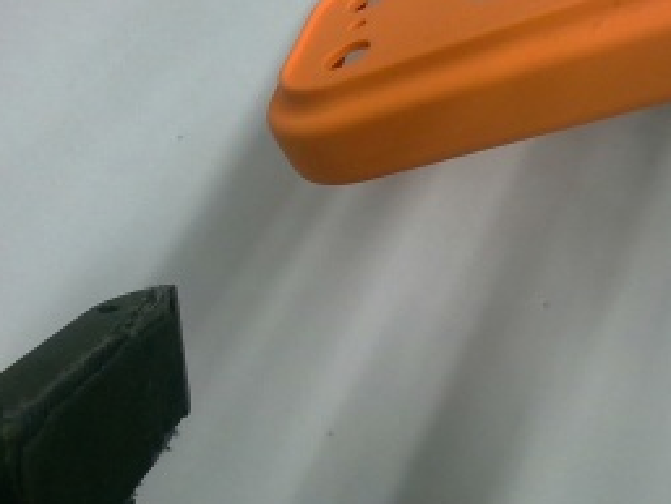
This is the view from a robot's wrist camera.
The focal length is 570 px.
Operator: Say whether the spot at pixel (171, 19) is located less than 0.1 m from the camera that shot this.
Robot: no
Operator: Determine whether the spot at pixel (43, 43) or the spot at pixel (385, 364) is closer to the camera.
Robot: the spot at pixel (385, 364)
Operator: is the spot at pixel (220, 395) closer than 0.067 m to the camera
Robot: no
